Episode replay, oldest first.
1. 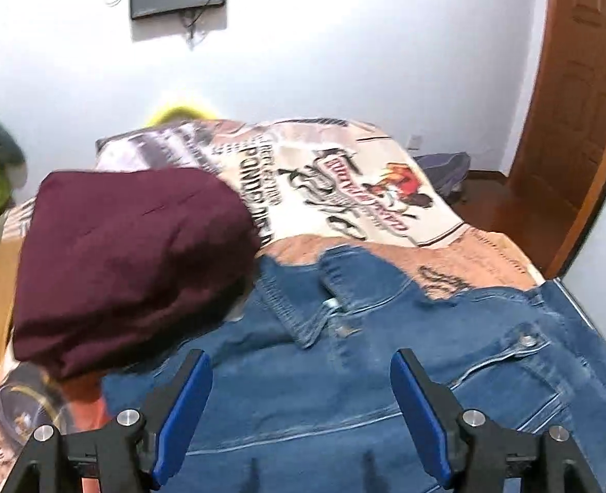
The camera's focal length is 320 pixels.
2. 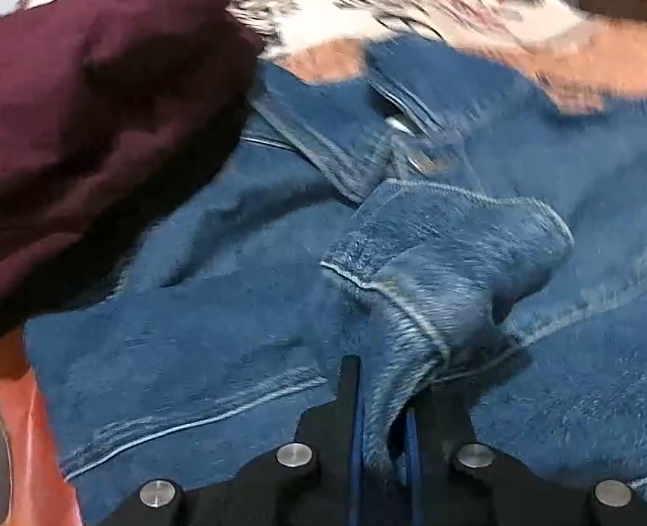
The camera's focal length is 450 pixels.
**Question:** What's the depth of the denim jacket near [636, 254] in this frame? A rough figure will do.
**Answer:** ~0.17 meters.

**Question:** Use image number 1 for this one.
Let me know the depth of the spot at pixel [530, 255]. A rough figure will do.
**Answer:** ~1.34 meters.

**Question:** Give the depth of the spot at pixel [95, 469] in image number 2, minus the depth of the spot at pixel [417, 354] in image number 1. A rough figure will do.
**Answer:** -0.12 meters.

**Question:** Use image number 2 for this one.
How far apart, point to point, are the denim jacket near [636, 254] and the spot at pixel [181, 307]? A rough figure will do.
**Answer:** ~0.22 meters.

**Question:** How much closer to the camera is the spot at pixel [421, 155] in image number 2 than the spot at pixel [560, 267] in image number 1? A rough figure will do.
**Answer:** 0.76 meters.

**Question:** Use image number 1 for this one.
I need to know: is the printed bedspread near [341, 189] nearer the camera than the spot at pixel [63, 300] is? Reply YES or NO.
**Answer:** NO.

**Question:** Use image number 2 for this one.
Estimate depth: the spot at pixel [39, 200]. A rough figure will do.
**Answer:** ~0.18 meters.

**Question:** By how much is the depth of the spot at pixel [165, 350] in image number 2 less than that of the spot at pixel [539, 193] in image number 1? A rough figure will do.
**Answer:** 1.39 meters.

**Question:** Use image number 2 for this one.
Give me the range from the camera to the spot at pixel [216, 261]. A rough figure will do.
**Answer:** ~0.22 meters.

